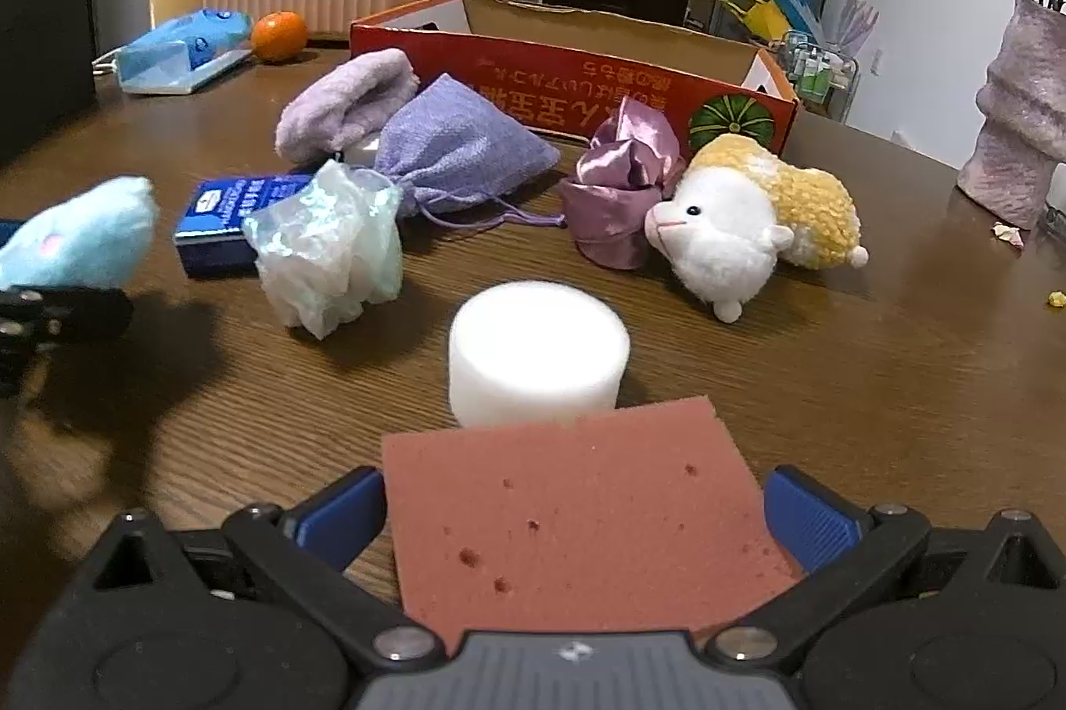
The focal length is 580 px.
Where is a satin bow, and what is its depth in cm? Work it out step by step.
Position in the image: (630, 168)
Edge pixels: (576, 165), (661, 200)
Apparent size = sqrt((661 - 576)^2 + (200 - 165)^2) = 92 px
Real size ≈ 4.3 cm
Depth = focal length * real size / apparent size = 580 * 4.3 / 92 = 27.1 cm
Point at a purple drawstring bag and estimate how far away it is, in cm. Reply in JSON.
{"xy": [452, 151], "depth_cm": 29.2}
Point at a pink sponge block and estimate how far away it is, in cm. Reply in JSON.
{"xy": [622, 518], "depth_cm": 12.6}
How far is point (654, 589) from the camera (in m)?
0.112
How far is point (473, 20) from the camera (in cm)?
55.7
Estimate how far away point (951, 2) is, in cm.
105.1
